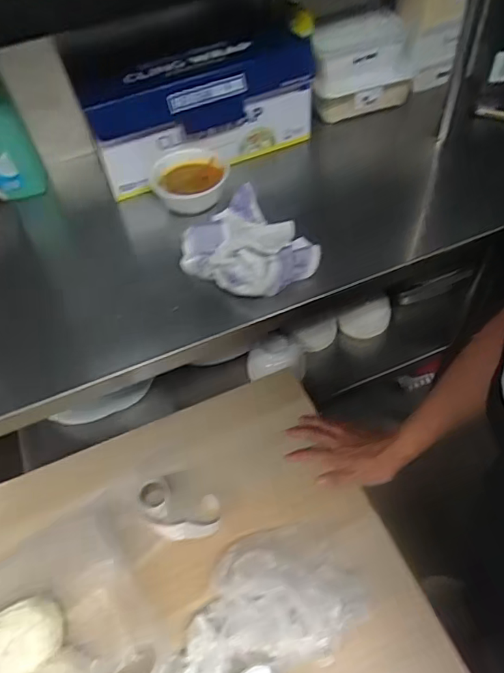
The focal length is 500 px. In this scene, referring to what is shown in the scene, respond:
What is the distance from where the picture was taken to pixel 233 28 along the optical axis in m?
0.875

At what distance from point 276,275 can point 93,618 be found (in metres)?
0.476

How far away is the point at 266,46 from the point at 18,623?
827 millimetres

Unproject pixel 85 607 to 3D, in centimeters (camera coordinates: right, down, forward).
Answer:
(-20.1, 32.6, 60.4)

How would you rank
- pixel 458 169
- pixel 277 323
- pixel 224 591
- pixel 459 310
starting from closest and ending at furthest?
pixel 224 591 < pixel 277 323 < pixel 458 169 < pixel 459 310

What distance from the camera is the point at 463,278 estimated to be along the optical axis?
3.432 feet

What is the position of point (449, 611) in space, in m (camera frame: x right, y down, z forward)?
(0.266, 0.369, 0.676)

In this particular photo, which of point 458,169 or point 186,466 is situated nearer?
point 186,466

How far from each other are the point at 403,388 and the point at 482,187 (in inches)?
22.37

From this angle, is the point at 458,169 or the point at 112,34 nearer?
the point at 112,34

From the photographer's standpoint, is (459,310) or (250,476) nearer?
(250,476)

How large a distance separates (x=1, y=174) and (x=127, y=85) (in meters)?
0.247

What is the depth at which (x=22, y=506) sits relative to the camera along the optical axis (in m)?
0.688

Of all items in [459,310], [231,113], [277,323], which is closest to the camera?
[277,323]

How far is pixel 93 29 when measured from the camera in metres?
0.744

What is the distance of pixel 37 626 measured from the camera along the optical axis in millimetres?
565

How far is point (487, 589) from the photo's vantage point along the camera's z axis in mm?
674

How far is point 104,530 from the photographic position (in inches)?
25.26

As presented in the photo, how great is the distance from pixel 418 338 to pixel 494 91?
18.93 inches

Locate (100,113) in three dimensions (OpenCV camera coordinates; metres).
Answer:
(-0.211, -0.308, 0.695)

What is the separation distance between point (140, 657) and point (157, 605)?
62mm

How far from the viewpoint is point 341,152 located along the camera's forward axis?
2.957 ft

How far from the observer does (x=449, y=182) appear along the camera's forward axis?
911mm
